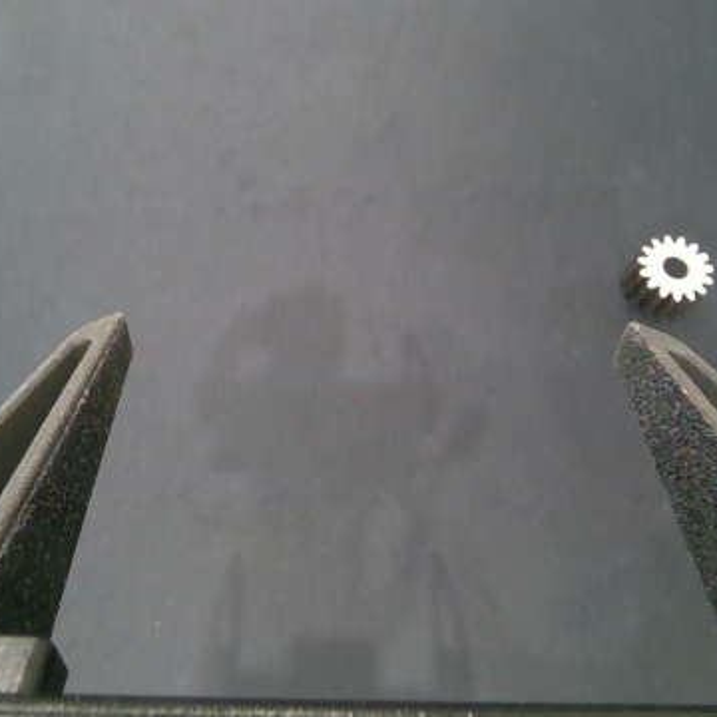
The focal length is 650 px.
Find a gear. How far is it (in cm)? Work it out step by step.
Pixel: (668, 277)
Opposite edges: (644, 309), (696, 244)
Span in the image = √((696 - 644)² + (309 - 244)²) = 83 px
Actual span ≈ 4.7 cm
Distance = focal length × actual span / span in the image = 650 × 4.7 / 83 = 36.8 cm
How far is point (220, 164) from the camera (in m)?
0.428
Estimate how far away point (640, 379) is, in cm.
11.8
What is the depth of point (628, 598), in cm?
33.2
